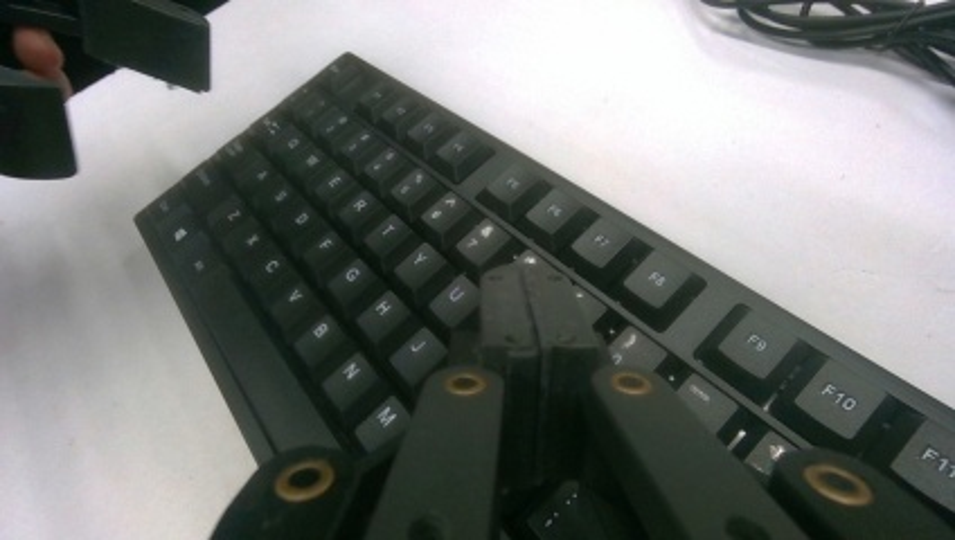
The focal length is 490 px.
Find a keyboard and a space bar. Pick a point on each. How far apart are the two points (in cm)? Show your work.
Keyboard: pixel (329, 232), depth: about 17.4 cm
Space bar: pixel (293, 426), depth: about 14.0 cm
Gap in the image plane: about 5.8 cm
Depth gap = 17.4 - 14.0 = 3.4 cm
Distance = sqrt(gap in the image plane^2 + depth gap^2) = sqrt(5.8^2 + 3.4^2) = 6.7 cm
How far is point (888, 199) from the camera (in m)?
0.151
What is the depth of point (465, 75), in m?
0.240
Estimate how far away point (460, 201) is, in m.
0.164
